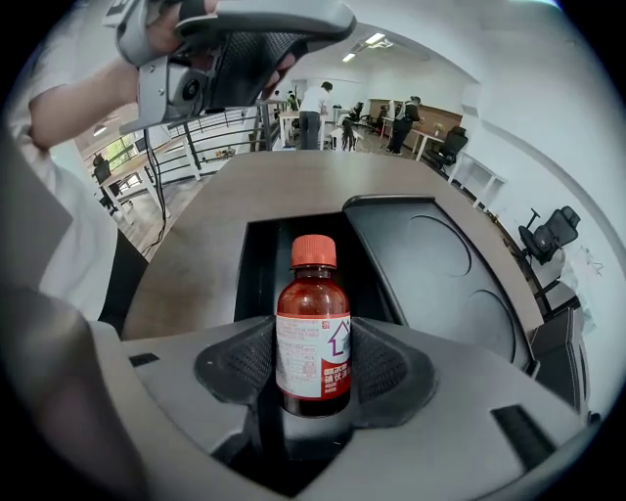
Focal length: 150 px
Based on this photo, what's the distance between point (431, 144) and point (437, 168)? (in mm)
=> About 620 millimeters.
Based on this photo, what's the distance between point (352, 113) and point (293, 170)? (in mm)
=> About 8196 millimeters.
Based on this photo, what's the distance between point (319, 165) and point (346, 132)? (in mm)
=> About 2623 millimeters.
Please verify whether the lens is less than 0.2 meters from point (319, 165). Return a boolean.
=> False
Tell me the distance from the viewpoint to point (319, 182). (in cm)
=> About 35.0 centimeters.
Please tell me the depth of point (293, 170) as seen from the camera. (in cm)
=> About 39.1 centimeters.
